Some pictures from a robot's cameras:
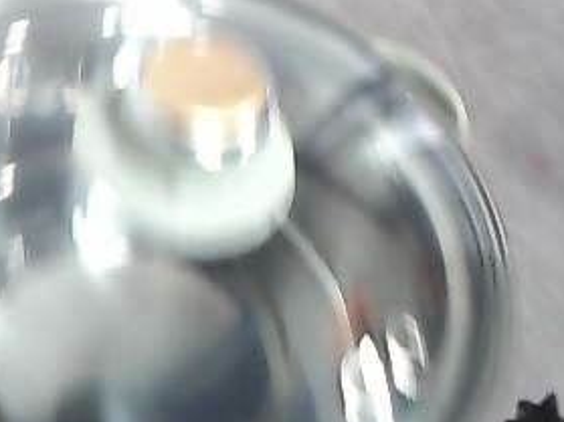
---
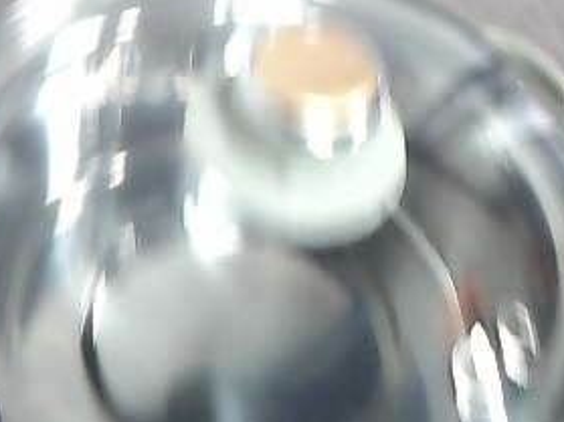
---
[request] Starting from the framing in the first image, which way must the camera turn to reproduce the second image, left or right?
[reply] left
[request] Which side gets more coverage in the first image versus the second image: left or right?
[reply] right
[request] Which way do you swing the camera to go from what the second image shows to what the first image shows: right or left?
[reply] right
